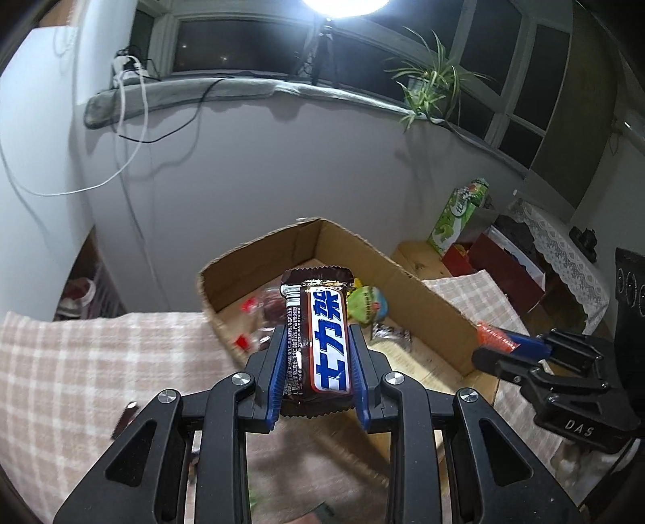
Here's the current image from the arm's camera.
Query: Which is closest to the camera between the point at (110, 275) and the cardboard box located at (427, 298)?
Result: The cardboard box located at (427, 298)
Query: Which is closest to the camera between the brown chocolate bar located at (323, 343) and the point at (167, 202)?
Result: The brown chocolate bar located at (323, 343)
Query: Which is closest to the camera between the point at (184, 394) and the point at (239, 190)?
Result: The point at (184, 394)
Query: Which is closest to the camera between the point at (123, 140) and the point at (379, 80)?
Result: The point at (123, 140)
Query: What's the distance between the brown chocolate bar located at (323, 343) and the cardboard box located at (427, 298)?
Result: About 17.0cm
Query: What distance separates the point at (234, 439) from the camera?
Result: About 5.0cm
